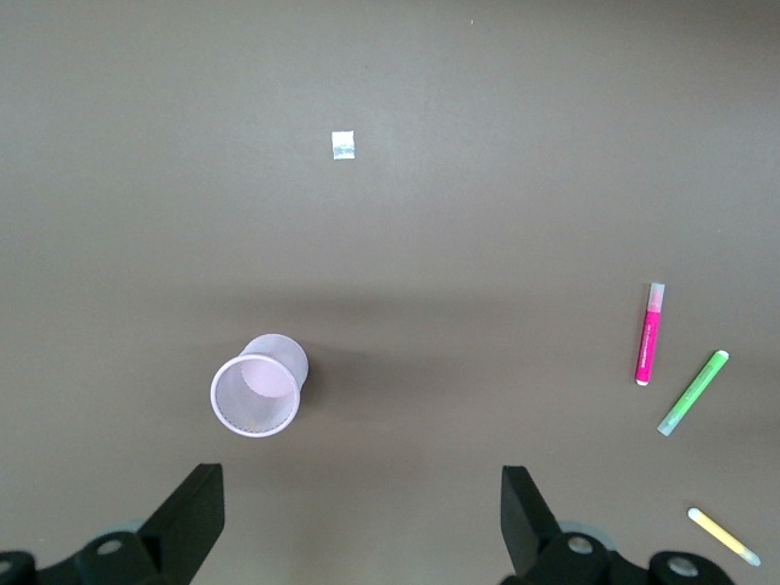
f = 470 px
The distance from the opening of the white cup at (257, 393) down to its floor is 89 mm.
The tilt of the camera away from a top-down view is 11 deg.
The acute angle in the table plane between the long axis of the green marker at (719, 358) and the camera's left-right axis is 59 deg.
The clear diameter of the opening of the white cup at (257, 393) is 84 mm.
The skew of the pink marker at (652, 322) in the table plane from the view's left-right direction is 86 deg.
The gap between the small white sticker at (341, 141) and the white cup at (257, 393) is 213 mm.
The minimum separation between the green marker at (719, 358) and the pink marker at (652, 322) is 55 mm.
